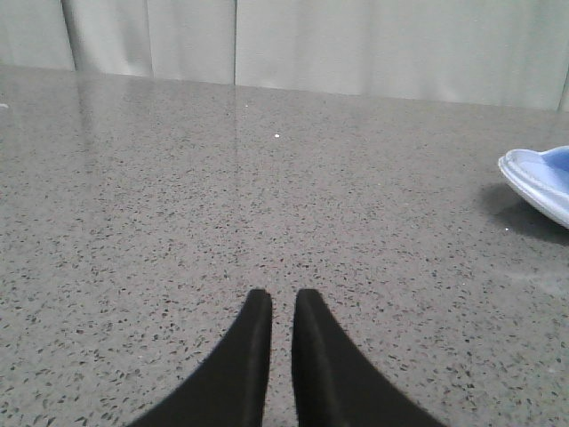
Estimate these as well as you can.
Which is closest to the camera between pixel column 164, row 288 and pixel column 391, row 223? Pixel column 164, row 288 is in front.
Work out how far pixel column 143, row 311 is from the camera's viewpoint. Maybe 213 mm.
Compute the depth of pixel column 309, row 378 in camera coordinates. Around 84 mm.
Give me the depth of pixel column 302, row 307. Estimated at 100 mm.
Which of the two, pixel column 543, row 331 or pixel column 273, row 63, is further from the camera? It's pixel column 273, row 63.
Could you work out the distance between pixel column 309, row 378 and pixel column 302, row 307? About 19 mm apart.
